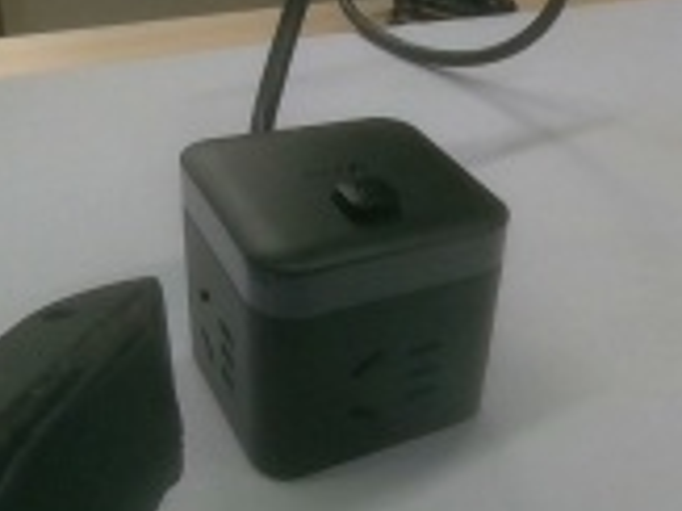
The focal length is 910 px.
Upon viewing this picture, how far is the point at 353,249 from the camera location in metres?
0.18

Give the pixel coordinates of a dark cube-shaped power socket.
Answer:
(345, 295)

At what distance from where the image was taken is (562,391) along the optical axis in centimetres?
23.3

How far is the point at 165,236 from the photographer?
292 millimetres

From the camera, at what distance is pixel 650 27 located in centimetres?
48.9

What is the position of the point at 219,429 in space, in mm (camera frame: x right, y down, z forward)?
(-27, 41, 221)

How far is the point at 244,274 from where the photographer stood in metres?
0.18

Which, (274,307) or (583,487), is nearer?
(274,307)

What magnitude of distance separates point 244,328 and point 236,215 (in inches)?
0.91

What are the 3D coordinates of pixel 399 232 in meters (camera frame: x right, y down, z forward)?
(0.013, -0.005, 0.188)

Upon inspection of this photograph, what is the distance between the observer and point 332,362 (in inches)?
7.58

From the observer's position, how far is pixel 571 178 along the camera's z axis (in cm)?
33.5

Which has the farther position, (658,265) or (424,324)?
(658,265)

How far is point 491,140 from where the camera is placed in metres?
0.36

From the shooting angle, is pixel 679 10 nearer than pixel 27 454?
No

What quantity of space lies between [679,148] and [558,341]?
0.15m

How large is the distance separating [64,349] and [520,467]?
0.508 feet

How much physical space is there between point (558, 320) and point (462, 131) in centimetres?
12.5
